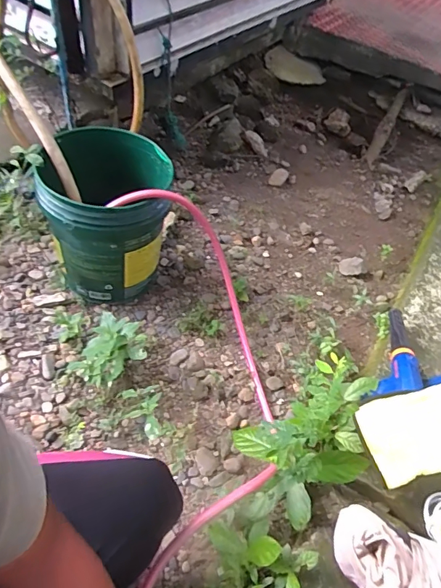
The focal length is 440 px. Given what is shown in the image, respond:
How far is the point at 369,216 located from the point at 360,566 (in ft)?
3.92

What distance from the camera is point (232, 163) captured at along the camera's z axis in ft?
5.36

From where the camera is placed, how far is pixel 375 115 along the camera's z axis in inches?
86.25

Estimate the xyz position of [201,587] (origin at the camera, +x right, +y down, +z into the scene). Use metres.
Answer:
(-0.033, 0.523, 0.755)

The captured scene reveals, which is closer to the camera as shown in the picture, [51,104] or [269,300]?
[269,300]

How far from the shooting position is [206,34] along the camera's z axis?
1.57 metres

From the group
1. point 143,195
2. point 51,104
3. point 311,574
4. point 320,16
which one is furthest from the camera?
point 320,16

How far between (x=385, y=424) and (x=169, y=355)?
1.708ft

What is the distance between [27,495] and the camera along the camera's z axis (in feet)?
1.16

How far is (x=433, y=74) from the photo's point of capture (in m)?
2.10

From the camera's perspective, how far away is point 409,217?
1.58m

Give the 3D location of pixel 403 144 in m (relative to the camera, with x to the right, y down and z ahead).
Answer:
(0.879, -0.711, 2.083)

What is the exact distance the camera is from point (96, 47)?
1245 mm

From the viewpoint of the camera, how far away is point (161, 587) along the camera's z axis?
749 mm

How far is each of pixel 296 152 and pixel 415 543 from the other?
4.926ft

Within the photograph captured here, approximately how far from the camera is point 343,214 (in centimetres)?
154.4

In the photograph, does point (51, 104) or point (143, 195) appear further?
point (51, 104)

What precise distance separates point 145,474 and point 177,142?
1306 mm

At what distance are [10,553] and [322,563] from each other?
57.0 centimetres

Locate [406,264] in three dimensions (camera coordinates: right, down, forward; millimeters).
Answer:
(596, -93, 1379)

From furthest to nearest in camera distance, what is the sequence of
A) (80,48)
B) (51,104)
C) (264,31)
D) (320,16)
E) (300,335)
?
(320,16)
(264,31)
(51,104)
(80,48)
(300,335)

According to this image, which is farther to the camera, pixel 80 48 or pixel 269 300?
pixel 80 48

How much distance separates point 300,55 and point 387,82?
453mm
